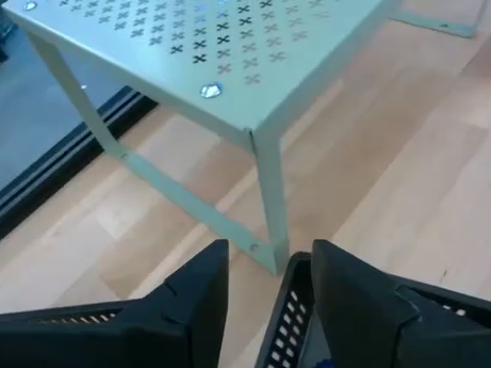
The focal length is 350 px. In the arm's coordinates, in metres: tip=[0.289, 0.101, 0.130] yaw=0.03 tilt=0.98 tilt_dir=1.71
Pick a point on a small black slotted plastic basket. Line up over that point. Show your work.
Small black slotted plastic basket: at (294, 348)
Where the gripper would land: (286, 333)
Offset right in the picture ≈ 0.003 m
Offset up in the picture ≈ -0.002 m
Picture right, in the arm's axes = (cos(yaw), sin(yaw)) = (cos(0.03), sin(0.03)) = (1.000, 0.030)
Picture up, in the arm's axes = (-sin(yaw), cos(yaw)) = (-0.030, 1.000)
Move = offset right × picture right + offset up × picture up = 0.003 × (1.000, 0.030) + (-0.002) × (-0.030, 1.000) = (0.003, -0.002) m
Target = tip + move = (0.289, 0.101) + (0.003, -0.002) = (0.292, 0.099) m
Distance to move = √(0.003² + (-0.002)²) = 0.004 m
Already lined up (within 0.02 m)? 0.004 < 0.02, so yes
